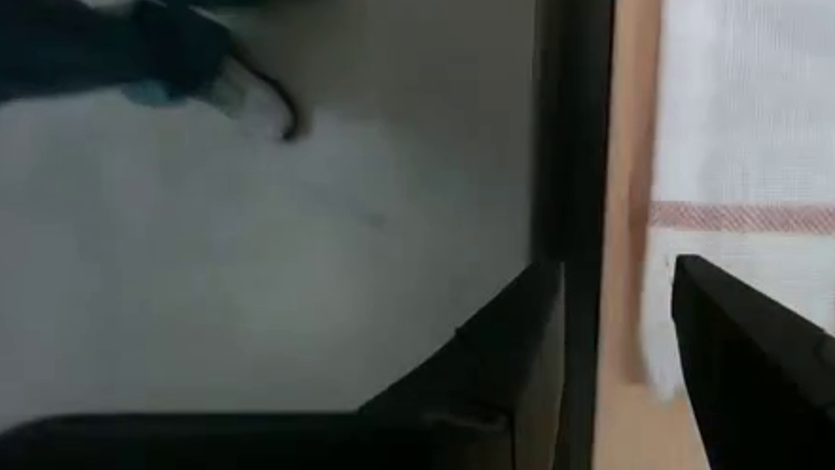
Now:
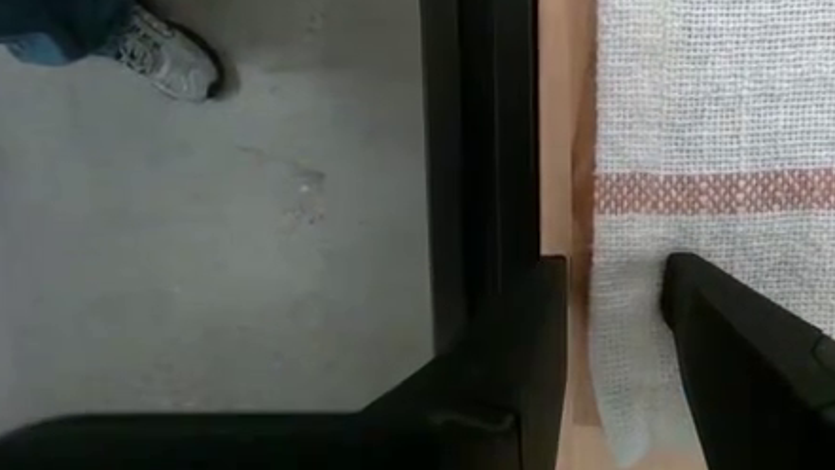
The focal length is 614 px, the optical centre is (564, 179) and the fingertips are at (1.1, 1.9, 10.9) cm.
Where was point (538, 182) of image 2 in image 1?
[604, 208]
